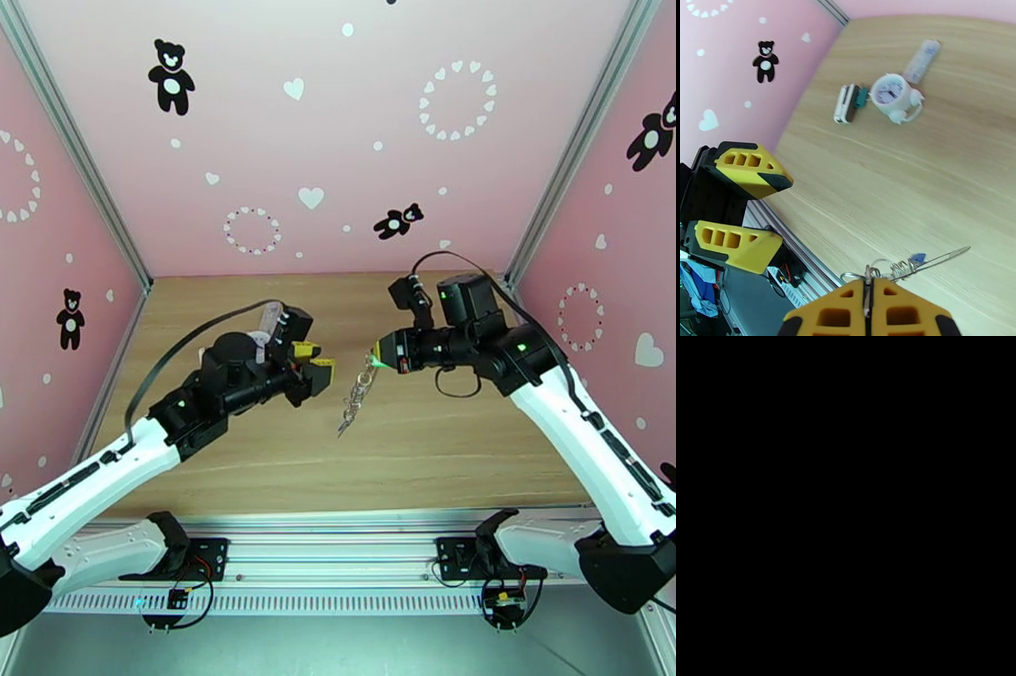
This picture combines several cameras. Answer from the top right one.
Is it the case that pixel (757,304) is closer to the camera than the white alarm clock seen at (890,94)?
no
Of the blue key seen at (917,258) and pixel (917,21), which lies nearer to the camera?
the blue key seen at (917,258)
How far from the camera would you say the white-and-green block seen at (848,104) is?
545mm
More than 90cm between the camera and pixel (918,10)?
no
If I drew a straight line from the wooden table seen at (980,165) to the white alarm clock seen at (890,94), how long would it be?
236mm
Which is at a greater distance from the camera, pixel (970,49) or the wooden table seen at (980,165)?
pixel (970,49)
